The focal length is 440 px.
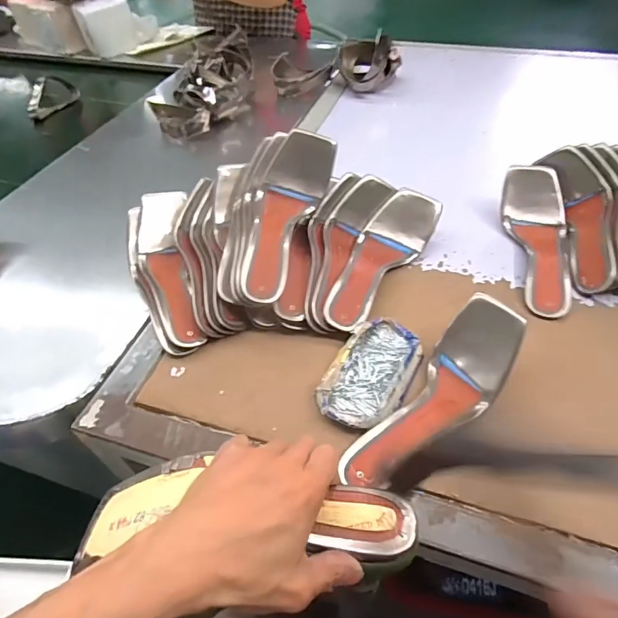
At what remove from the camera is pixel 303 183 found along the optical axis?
56.3 centimetres

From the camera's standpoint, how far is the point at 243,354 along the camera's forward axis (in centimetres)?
48.7

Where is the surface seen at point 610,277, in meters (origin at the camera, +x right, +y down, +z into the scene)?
(0.351, -0.037, 0.512)

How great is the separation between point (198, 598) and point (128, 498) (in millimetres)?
124

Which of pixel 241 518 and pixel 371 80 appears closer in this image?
pixel 241 518

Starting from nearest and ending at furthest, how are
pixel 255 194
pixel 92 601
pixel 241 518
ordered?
pixel 92 601, pixel 241 518, pixel 255 194

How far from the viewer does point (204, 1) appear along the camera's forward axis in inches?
50.62

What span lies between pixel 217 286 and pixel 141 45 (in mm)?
1021

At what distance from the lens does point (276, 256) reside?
1.669 ft

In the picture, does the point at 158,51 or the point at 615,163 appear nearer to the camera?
the point at 615,163

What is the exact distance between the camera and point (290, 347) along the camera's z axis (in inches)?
19.36

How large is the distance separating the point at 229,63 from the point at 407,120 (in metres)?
0.44

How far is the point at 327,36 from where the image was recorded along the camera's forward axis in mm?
1603

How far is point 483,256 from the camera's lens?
58.9 centimetres

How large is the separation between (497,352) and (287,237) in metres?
0.26

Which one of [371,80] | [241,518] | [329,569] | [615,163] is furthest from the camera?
[371,80]

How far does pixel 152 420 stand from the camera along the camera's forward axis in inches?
17.74

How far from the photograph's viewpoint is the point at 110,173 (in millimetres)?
983

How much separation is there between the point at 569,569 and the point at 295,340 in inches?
12.42

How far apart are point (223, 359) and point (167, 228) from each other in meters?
0.22

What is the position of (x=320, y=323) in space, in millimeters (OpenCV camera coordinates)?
(13, 16, 495)

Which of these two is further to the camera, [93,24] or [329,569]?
[93,24]

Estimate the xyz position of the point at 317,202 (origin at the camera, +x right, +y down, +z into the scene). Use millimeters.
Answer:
(10, -139, 575)
